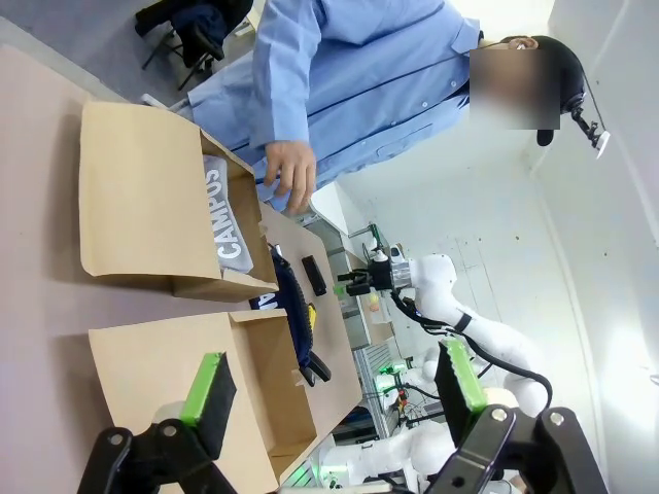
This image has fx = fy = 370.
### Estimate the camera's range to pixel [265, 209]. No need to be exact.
36 in

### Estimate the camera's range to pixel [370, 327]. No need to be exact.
87 in

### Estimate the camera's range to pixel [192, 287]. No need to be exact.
19 in

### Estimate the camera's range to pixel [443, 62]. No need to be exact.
27 in

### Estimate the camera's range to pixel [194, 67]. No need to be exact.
87 in

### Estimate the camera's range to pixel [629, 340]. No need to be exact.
89 in

